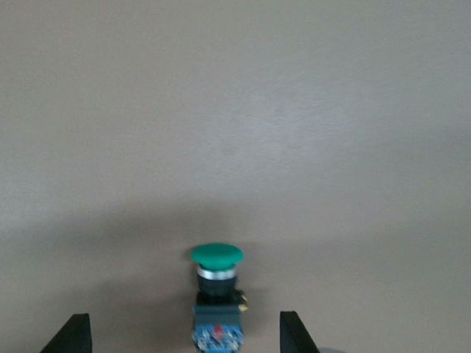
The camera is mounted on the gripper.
How far is the small green-capped button in front of your fingers, counting only the direction they point? Tell me briefly. It may not be in the frame, in which case answer "unknown". -> Looks like 68 mm.
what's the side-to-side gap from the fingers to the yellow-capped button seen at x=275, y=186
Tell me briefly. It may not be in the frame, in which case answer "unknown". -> unknown
